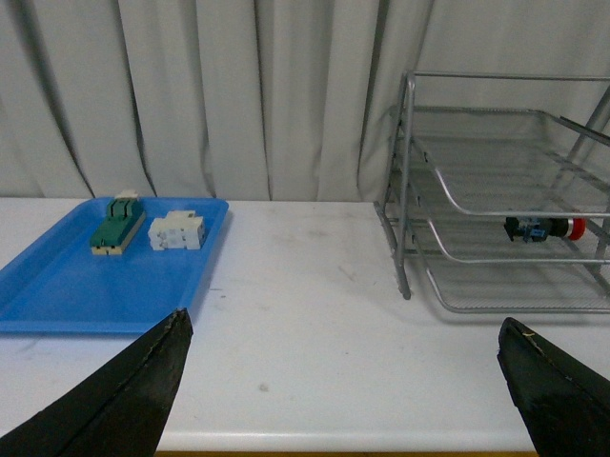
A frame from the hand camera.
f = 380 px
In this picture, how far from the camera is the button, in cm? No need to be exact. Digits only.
52
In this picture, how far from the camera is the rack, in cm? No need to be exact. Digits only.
53
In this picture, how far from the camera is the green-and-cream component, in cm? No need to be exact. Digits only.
61
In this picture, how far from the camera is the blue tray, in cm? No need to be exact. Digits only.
52
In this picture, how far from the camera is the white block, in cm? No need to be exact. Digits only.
59
